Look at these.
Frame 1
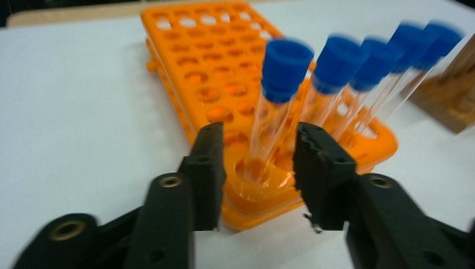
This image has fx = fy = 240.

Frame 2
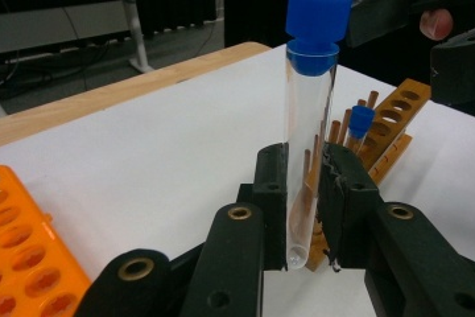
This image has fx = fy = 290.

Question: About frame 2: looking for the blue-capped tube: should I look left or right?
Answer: right

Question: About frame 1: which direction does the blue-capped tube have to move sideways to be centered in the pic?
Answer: left

